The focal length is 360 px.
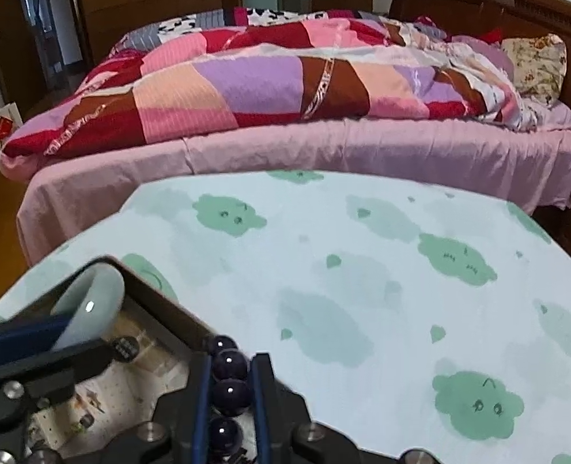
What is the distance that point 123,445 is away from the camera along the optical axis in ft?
0.208

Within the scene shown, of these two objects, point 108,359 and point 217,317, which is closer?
point 108,359

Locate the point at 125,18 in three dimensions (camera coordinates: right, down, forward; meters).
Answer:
(-1.241, -1.872, 2.385)

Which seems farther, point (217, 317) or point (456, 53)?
point (456, 53)

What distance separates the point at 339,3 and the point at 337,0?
36 millimetres

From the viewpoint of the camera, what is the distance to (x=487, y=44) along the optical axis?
121.4 cm

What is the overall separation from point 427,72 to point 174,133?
792mm

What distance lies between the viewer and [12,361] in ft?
0.320

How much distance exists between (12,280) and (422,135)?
4.636 ft

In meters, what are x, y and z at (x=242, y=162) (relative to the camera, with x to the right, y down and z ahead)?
(-0.089, -0.151, 0.756)

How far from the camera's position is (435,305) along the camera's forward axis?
224 mm

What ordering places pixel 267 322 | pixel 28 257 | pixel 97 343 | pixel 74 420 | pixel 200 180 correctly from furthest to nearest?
pixel 28 257 > pixel 200 180 > pixel 267 322 > pixel 74 420 > pixel 97 343

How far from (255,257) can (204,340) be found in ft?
0.318

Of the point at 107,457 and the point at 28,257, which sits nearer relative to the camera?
the point at 107,457

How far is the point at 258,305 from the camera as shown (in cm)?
22.2

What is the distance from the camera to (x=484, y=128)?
93.7 cm

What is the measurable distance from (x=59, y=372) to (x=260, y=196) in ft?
0.756

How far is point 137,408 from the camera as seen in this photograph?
159mm

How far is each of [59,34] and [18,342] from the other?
489.3cm

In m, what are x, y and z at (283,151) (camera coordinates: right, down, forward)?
(-0.001, -0.177, 0.770)

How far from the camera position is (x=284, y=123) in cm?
79.6

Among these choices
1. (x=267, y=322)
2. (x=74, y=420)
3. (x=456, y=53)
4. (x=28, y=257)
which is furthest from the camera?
(x=456, y=53)

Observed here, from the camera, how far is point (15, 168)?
0.660 metres
